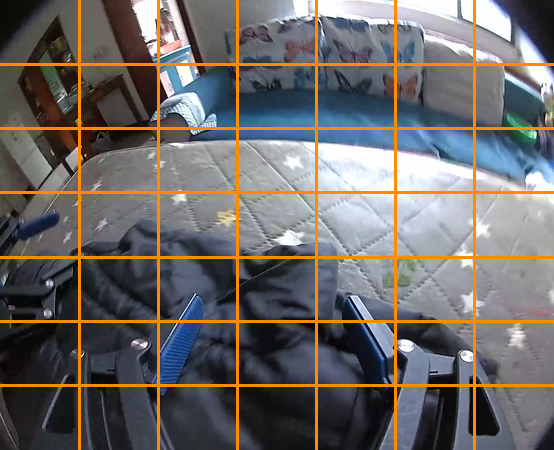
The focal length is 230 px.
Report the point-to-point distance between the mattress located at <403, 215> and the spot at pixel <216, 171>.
about 20.2 centimeters
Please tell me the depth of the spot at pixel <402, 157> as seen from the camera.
about 23.2 centimeters
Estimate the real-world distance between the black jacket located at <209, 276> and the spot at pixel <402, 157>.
about 23.6 centimeters
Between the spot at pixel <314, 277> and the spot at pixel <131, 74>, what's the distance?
about 233.1 centimeters
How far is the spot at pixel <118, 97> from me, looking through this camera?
about 164.4 centimeters
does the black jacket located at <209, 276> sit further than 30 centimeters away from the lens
no
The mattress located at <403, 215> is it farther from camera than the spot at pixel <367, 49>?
no
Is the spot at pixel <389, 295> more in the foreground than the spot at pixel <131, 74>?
yes
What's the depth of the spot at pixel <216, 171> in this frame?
about 25.9 centimeters
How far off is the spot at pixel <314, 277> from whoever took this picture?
about 14.3 centimeters
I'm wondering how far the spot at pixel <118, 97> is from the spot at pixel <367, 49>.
about 218.2 centimeters
